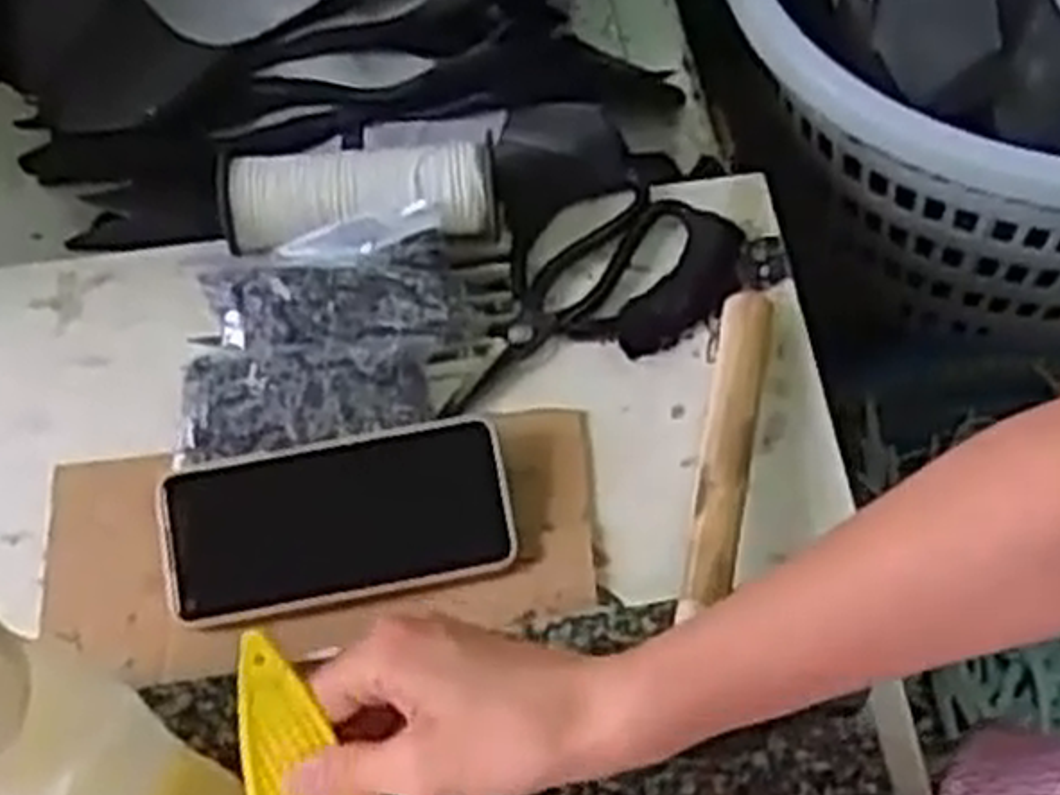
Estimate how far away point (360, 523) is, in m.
0.66
